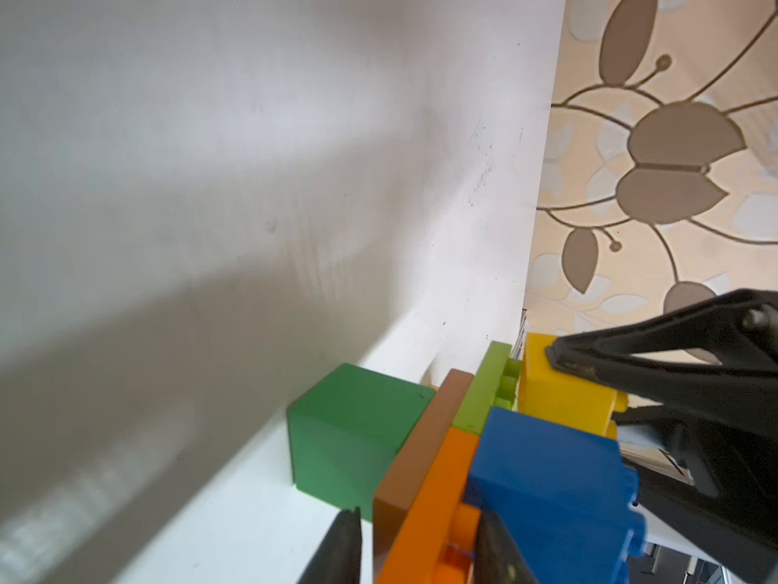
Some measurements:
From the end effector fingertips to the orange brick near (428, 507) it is 0.016 metres.
